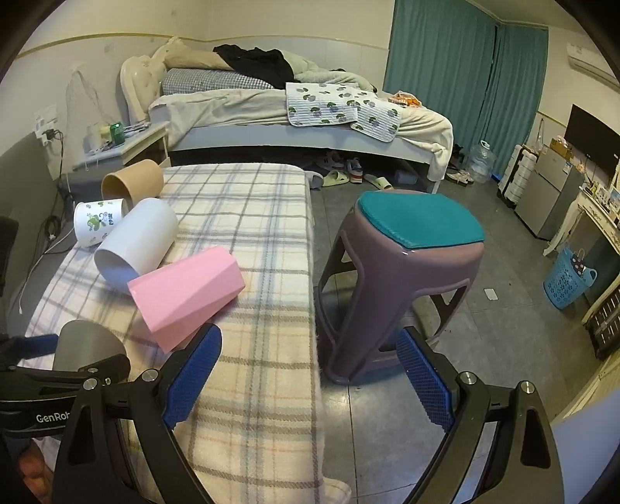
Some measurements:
The estimated depth of the teal seat at column 423, row 221 from the camera is 44cm.
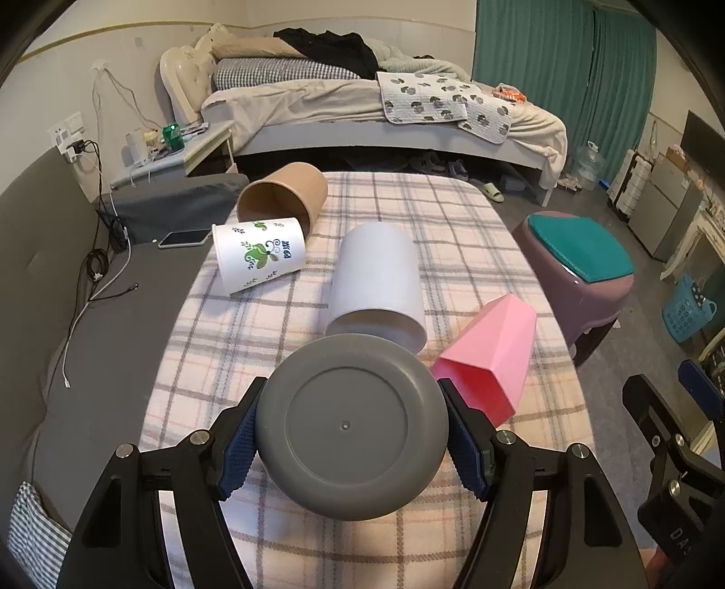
The estimated depth of the white cup at column 376, row 281 from the camera is 18cm.
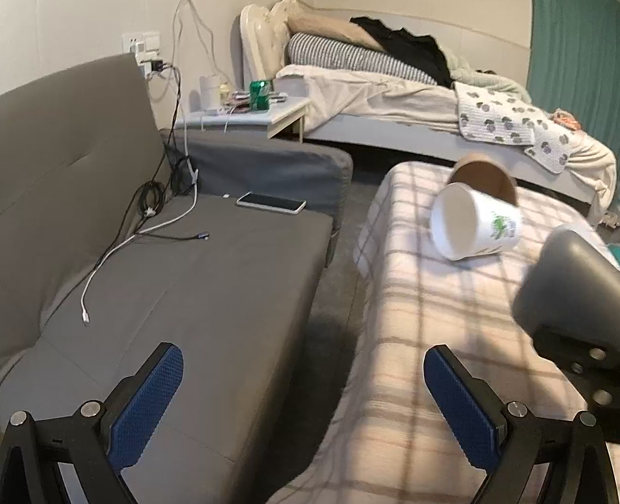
The estimated depth of the sofa at column 169, row 270 from the camera is 54cm.
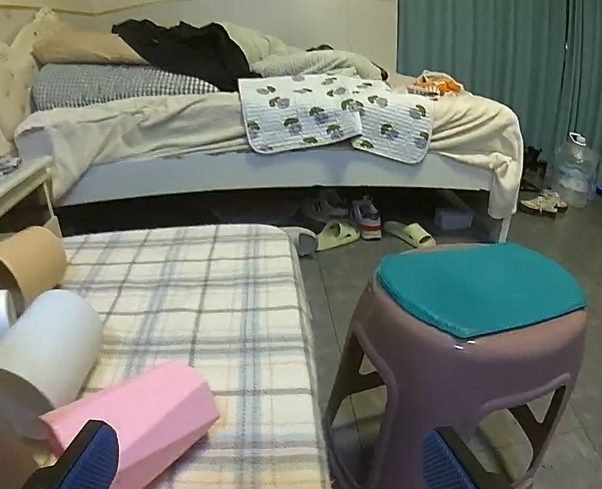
The estimated depth of the pink faceted cup at column 138, row 432 from the camera is 19cm.
